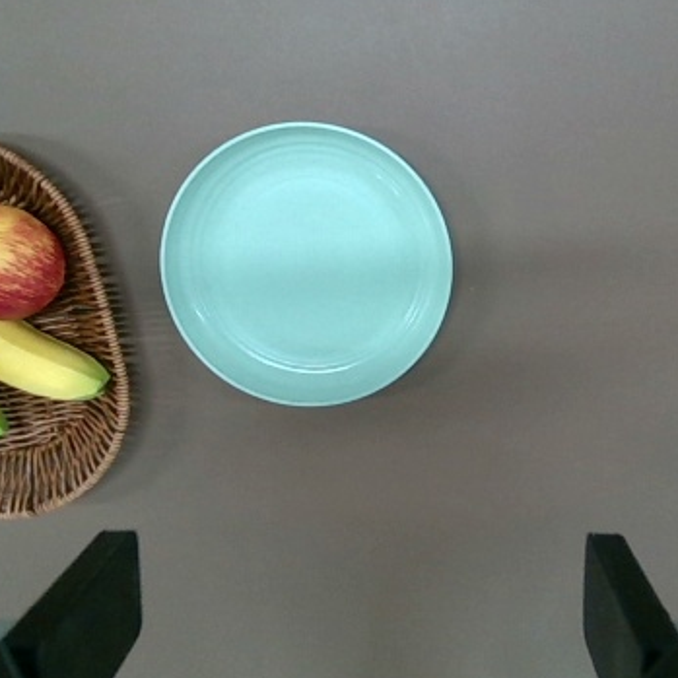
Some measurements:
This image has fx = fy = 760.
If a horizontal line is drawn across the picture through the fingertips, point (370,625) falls below it.
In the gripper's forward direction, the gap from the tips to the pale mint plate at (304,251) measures 0.370 m.
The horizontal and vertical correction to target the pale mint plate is 0.066 m left and 0.039 m up.
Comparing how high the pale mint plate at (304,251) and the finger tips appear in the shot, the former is higher.
